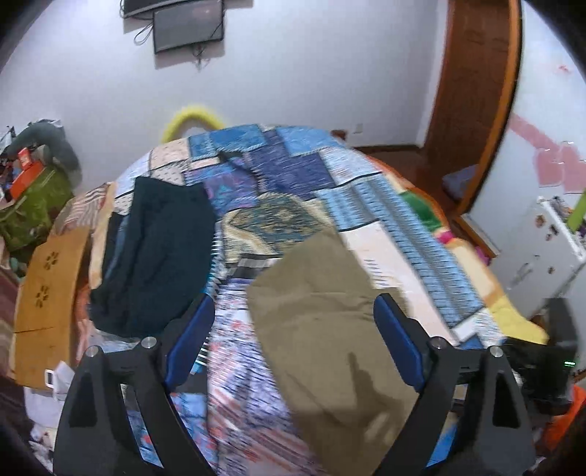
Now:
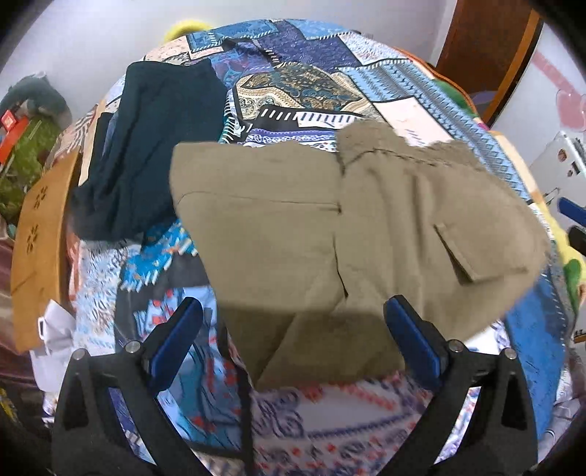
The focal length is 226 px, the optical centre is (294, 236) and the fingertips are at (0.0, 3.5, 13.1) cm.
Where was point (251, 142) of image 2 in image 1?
[233, 290]
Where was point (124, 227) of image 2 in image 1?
[133, 328]
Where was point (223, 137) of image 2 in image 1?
[210, 279]
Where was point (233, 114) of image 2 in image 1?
[219, 255]
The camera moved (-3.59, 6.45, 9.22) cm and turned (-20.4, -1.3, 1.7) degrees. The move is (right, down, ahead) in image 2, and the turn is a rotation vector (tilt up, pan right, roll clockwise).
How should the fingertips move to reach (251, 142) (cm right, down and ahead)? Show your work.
Match in image 1: (233, 290)
Lens distortion: too large to triangulate
Depth by eye ~ 22.4 cm
Right of the camera ~ -4.6 cm
Down from the camera ~ -10.1 cm
From the fingertips = (right, down, depth) - fingertips = (-4.6, -10.1, 22.4) - (0.0, 3.5, 13.1) = (-4.6, -13.6, 9.3) cm
Between the fingers? no
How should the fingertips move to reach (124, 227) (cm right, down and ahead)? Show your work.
Match in image 1: (133, 328)
Lens distortion: too large to triangulate
Depth by eye ~ 23.0 cm
Right of the camera ~ -21.8 cm
Down from the camera ~ -1.1 cm
From the fingertips = (right, down, depth) - fingertips = (-21.8, -1.1, 23.0) - (0.0, 3.5, 13.1) = (-21.8, -4.6, 9.9) cm
Between the fingers? no
